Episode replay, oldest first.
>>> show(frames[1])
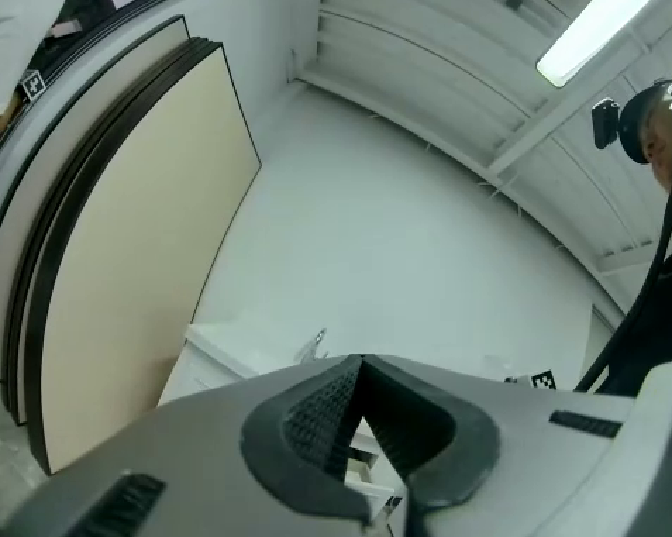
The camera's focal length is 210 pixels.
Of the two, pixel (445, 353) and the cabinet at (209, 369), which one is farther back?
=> Pixel (445, 353)
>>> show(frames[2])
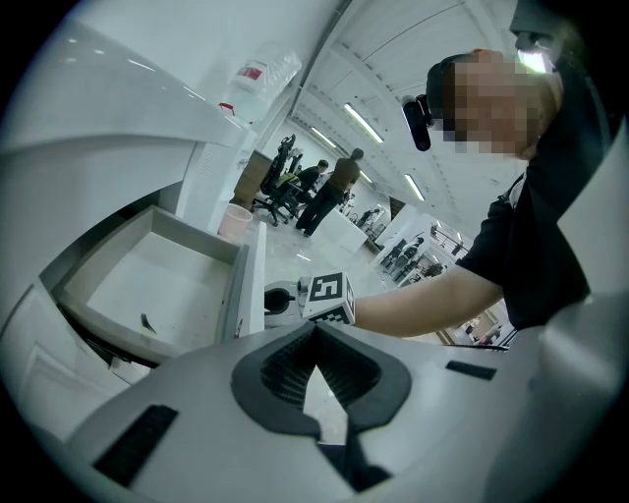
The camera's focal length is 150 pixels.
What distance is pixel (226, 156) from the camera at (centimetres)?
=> 60 centimetres
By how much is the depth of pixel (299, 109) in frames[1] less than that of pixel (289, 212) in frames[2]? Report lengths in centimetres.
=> 130 centimetres
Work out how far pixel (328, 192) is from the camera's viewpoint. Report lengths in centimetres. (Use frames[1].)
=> 153 centimetres
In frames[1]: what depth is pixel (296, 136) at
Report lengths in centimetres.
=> 162 centimetres
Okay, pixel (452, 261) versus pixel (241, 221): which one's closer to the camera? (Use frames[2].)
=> Pixel (241, 221)
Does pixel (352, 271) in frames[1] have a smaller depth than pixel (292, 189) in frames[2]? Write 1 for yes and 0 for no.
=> 1
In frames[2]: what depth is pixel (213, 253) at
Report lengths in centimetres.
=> 31 centimetres
